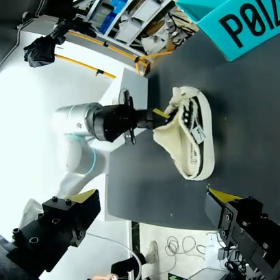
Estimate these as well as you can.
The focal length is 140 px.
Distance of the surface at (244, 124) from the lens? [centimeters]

24.8

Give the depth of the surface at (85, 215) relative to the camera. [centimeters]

8.8

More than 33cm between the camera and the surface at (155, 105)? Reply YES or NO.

YES

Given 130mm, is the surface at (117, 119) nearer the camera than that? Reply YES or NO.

NO

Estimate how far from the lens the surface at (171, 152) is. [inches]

13.0

